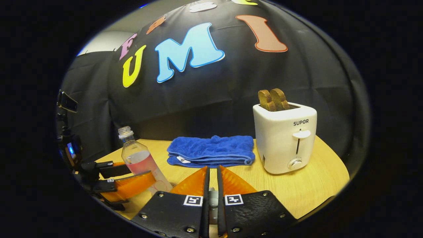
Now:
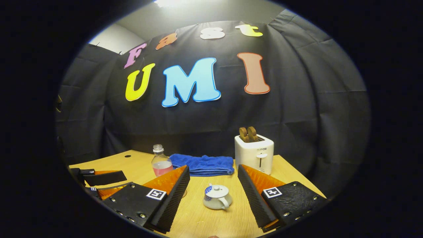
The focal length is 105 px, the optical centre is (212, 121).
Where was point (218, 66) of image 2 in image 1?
[215, 29]
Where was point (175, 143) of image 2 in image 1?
[179, 124]
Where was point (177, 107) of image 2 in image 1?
[174, 80]
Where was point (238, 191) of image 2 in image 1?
hidden
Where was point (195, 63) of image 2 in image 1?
[187, 31]
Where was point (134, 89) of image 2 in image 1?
[129, 74]
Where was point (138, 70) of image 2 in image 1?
[131, 57]
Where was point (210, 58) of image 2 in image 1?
[204, 23]
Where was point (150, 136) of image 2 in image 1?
[152, 119]
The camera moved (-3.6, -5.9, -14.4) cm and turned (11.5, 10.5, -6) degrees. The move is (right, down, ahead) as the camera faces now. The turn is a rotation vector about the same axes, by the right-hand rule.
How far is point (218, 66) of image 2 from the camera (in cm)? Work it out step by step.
In image 1: (215, 29)
Lens distortion: too large to triangulate
Depth ≈ 53.5 cm
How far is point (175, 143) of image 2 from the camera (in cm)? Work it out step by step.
In image 1: (179, 124)
Lens distortion: too large to triangulate
Depth ≈ 58.9 cm
